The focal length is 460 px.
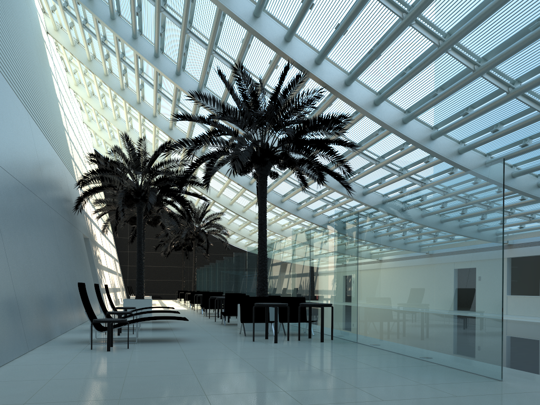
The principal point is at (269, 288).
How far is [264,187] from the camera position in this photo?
12.2 meters

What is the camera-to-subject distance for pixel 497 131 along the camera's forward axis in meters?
11.7

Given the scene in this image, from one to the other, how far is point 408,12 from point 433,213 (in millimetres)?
5193

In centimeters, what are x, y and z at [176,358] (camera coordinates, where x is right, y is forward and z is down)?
(-141, 692, 107)

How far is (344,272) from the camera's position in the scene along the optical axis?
9.17 m

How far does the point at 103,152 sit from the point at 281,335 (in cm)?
3464

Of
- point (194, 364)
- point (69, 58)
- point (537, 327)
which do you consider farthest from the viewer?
point (69, 58)

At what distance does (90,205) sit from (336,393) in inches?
898

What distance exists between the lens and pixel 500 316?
5479mm

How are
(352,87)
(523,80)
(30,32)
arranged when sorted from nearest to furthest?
1. (523,80)
2. (352,87)
3. (30,32)

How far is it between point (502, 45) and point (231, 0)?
6.46m

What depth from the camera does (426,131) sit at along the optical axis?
506 inches

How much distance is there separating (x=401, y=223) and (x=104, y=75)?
787 inches

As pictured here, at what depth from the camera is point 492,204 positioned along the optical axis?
563 centimetres

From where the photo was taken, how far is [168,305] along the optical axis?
91.4 feet

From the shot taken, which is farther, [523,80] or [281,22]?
[281,22]

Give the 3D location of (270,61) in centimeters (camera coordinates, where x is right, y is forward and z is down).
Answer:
(2, 1333, -657)

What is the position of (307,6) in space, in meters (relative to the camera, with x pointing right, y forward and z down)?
(0.84, 10.34, -6.34)

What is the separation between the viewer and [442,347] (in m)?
6.56

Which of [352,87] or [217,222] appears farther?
[217,222]

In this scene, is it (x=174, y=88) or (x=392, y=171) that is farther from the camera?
(x=174, y=88)

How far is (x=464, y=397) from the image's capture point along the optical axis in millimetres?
4608

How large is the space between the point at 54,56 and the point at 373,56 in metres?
18.3
